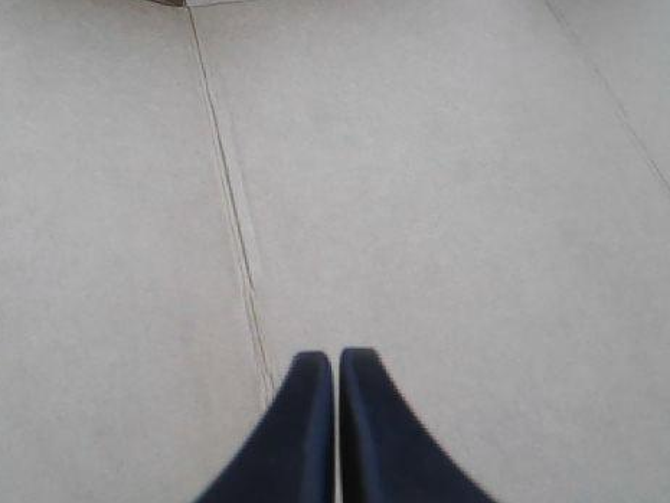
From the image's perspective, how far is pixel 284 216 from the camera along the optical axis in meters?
0.271

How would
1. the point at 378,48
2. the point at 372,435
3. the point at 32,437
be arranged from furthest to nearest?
the point at 378,48 → the point at 32,437 → the point at 372,435

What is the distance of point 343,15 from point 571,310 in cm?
16.9

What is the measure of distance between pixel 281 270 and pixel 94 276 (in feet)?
0.221

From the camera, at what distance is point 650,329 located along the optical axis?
25.9 cm

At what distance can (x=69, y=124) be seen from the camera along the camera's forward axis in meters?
0.286

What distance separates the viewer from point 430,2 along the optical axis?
0.338 meters

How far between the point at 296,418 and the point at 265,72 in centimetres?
23.8

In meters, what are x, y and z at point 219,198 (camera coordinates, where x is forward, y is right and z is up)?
(0.275, -0.045, 0.021)

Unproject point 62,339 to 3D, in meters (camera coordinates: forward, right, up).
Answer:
(0.246, -0.093, -0.030)

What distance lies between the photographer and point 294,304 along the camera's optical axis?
251 millimetres

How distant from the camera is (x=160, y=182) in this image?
0.907ft

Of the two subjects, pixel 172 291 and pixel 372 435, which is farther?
pixel 172 291

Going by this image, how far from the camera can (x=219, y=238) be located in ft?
0.862

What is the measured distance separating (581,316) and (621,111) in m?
0.108

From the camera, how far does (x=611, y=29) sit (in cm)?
33.9

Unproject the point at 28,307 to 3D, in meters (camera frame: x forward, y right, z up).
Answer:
(0.250, -0.107, -0.019)

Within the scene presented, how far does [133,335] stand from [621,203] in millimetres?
195

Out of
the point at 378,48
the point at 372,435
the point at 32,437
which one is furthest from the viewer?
the point at 378,48

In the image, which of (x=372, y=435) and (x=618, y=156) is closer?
(x=372, y=435)

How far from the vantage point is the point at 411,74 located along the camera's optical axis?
31.4cm

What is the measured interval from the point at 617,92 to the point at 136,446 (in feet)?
0.813
